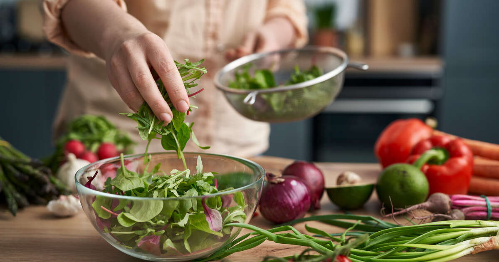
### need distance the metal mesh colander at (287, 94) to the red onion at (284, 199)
21.7 cm

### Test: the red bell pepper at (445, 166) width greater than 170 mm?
no

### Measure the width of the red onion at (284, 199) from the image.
6.5 cm

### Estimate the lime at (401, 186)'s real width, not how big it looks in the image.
6.9 cm

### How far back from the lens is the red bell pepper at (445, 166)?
94.6 cm

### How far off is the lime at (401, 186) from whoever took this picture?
88.4 cm

